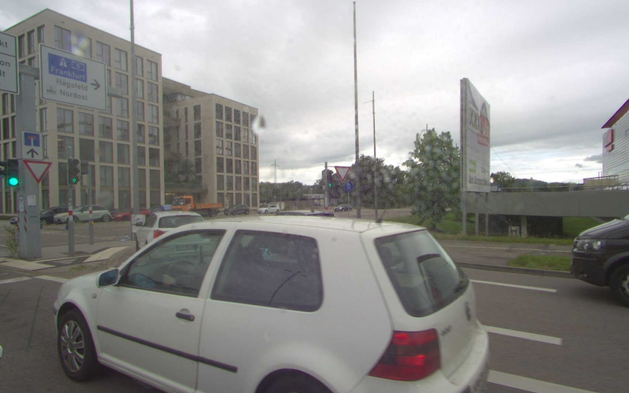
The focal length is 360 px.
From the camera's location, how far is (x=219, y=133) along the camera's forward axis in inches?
2970

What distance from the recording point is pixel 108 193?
181 ft

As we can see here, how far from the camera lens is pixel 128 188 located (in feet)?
189

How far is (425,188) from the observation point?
30209mm

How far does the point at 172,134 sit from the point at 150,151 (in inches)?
778

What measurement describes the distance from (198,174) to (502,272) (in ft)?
242

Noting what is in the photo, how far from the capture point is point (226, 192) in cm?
7645

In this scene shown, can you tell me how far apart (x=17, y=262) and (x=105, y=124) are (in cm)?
5493

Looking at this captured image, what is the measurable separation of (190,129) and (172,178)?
12.0 m

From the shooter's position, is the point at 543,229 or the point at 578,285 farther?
the point at 543,229

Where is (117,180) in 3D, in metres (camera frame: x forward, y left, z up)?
(56.10, 30.20, 2.35)

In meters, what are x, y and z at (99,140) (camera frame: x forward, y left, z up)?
(53.93, 31.53, 7.82)

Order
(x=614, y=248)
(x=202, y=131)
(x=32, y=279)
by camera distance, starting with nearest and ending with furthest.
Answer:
(x=614, y=248) → (x=32, y=279) → (x=202, y=131)

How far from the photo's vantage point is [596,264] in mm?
5600

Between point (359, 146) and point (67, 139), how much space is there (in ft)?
163

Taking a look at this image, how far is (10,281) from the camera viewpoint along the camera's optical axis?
25.6 ft

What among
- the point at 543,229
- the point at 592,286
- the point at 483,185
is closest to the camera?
the point at 592,286

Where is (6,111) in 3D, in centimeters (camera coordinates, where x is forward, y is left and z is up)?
(5579, 4635, 1228)

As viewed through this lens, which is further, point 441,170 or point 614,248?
point 441,170

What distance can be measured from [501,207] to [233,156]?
64446 millimetres

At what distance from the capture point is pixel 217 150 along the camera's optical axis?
2926 inches

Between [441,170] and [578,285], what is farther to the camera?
[441,170]

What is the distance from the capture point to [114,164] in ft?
183
